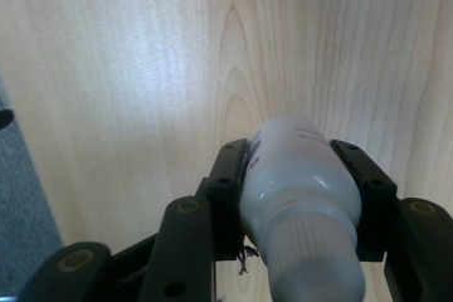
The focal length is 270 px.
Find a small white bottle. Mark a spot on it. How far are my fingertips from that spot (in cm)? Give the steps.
Where the fingertips would meet: pixel (282, 171), depth ≈ 11.2 cm
Small white bottle: pixel (300, 204), depth ≈ 6.5 cm
Ahead = object depth − fingertip depth = 6.5 − 11.2 = -4.7 cm
Right of the fingertips ≈ 0.0 cm
Down from the fingertips ≈ 0.4 cm
Distance = √(ahead² + right² + down²) = √((-4.7)² + 0.0² + 0.4²) = 4.7 cm
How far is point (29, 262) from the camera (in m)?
0.92
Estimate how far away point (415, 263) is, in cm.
5.8
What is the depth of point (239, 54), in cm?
14.8
